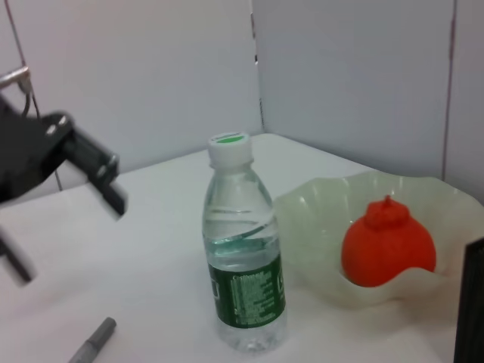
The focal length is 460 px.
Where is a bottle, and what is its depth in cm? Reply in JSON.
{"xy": [242, 253], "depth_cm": 33.4}
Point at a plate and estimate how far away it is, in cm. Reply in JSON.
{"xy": [318, 219], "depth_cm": 52.3}
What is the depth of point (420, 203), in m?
0.498
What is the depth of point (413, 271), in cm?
34.8
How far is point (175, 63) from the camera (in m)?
0.799
